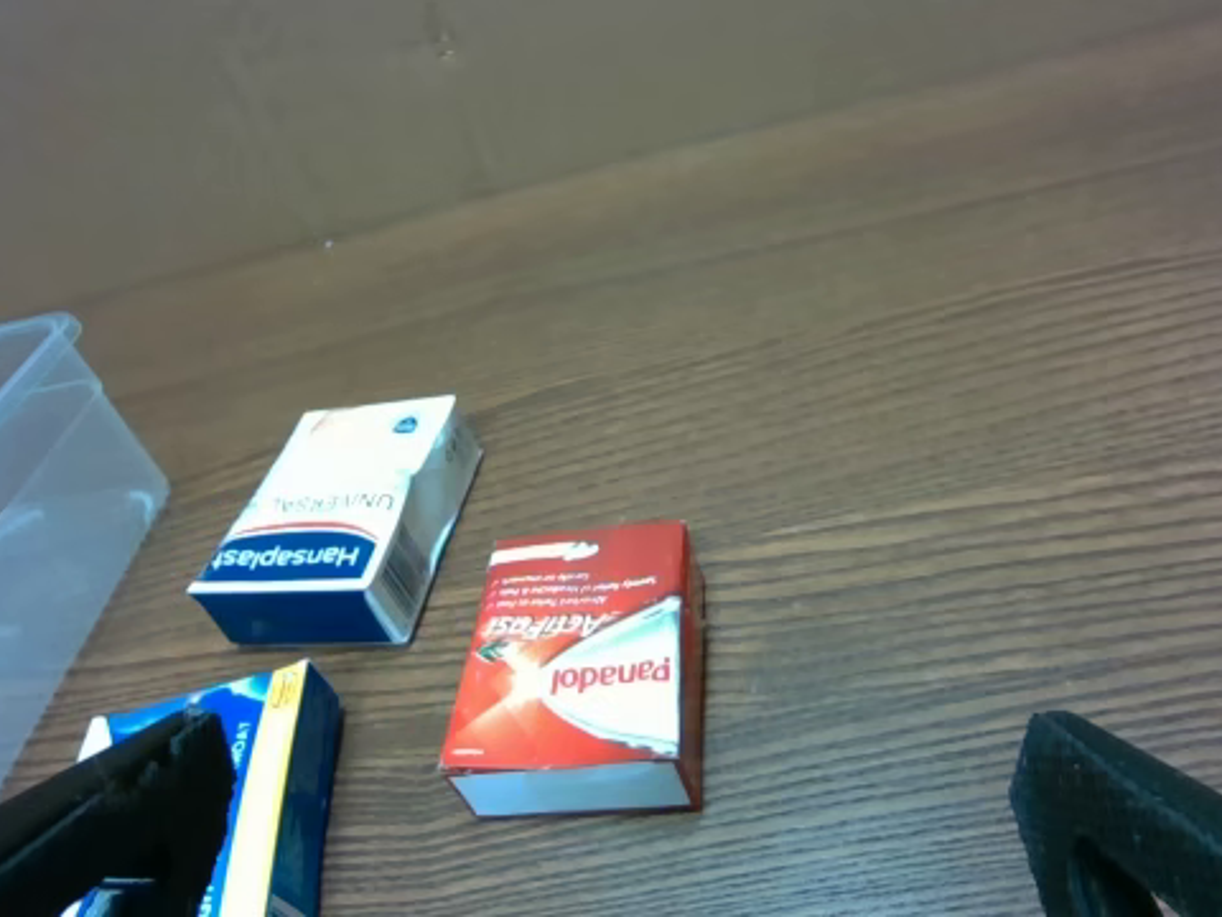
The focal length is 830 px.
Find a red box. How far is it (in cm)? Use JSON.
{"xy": [576, 724], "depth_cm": 23.8}
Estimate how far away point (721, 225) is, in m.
0.490
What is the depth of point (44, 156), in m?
0.581
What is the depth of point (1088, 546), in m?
0.271
